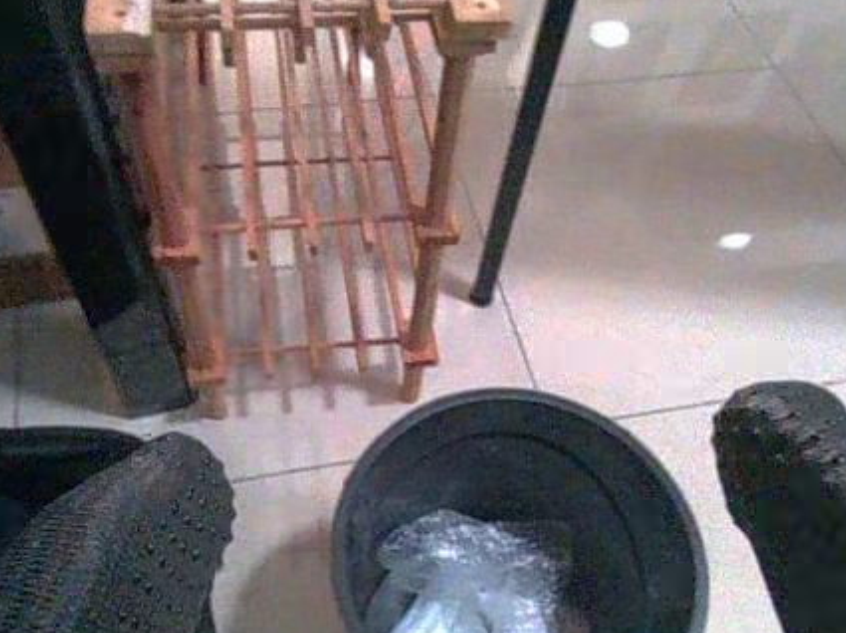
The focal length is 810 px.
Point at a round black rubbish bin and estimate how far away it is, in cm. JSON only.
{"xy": [488, 454], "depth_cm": 64.6}
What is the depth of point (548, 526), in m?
0.69
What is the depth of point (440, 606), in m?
0.69
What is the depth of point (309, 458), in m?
0.80
